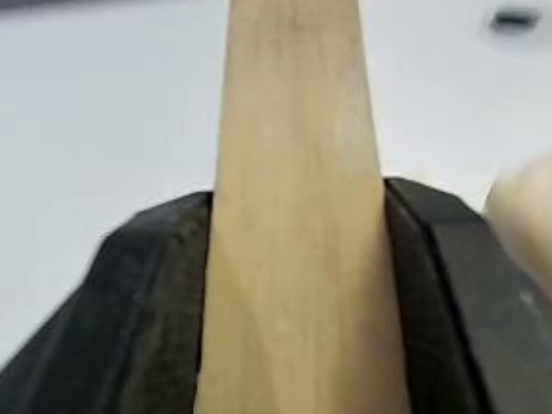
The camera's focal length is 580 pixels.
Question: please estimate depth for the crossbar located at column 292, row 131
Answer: About 0.103 meters

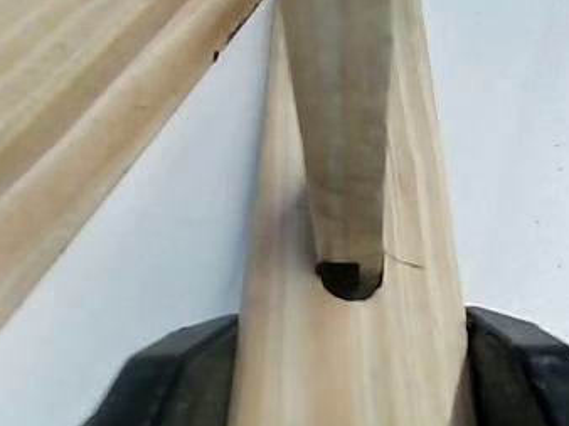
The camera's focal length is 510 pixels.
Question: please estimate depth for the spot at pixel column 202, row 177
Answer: About 0.141 meters

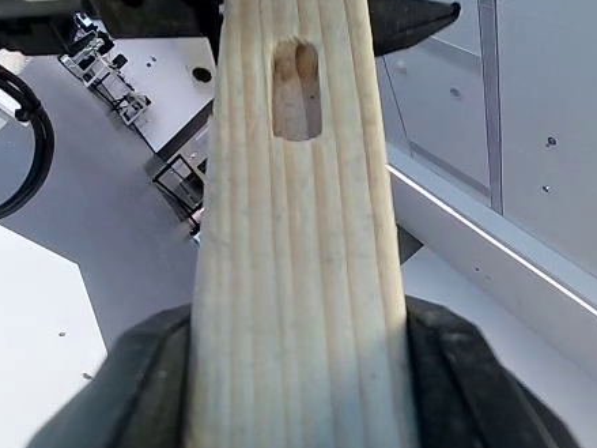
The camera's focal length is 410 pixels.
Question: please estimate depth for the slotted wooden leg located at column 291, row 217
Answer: About 0.092 meters

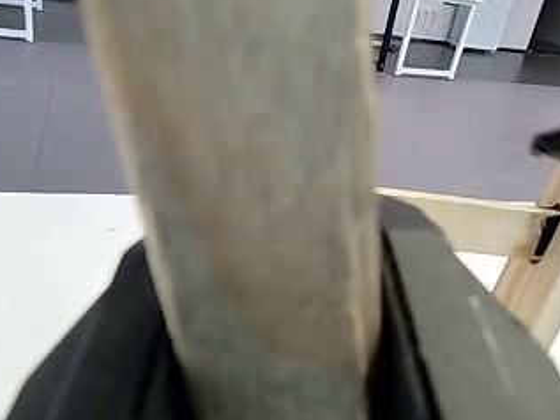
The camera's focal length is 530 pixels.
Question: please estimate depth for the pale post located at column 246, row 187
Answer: About 0.055 meters

